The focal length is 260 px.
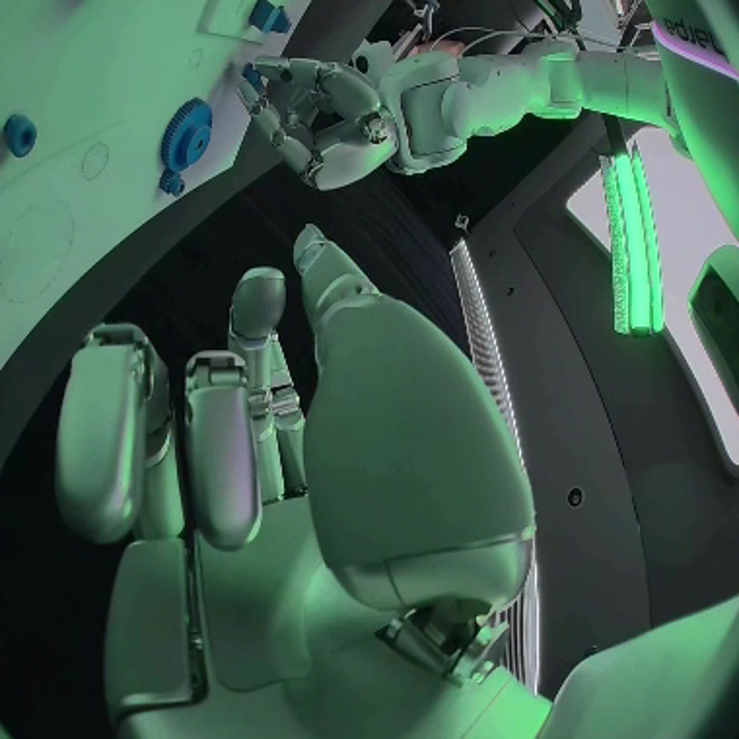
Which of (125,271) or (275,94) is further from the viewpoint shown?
(275,94)

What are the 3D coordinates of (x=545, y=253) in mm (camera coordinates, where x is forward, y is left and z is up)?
(1913, -1539, 745)

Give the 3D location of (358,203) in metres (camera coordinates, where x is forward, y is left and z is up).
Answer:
(1.758, 0.057, 0.971)

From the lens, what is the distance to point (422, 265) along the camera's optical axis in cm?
217.4

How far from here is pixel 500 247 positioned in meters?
2.379

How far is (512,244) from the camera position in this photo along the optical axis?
2266 millimetres

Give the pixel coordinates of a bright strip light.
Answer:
(633, 244)

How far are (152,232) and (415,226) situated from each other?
2.567m

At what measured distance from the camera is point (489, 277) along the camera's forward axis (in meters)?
2.366

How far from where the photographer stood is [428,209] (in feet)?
8.936

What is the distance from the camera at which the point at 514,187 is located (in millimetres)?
2525

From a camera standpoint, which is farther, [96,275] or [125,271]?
[125,271]

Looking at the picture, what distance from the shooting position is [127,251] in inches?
7.35

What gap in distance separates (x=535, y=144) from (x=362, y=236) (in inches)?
95.69

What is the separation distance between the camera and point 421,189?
2609mm

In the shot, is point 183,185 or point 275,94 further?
point 275,94

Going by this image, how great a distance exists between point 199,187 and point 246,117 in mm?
101

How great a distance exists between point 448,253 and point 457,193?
57.9cm
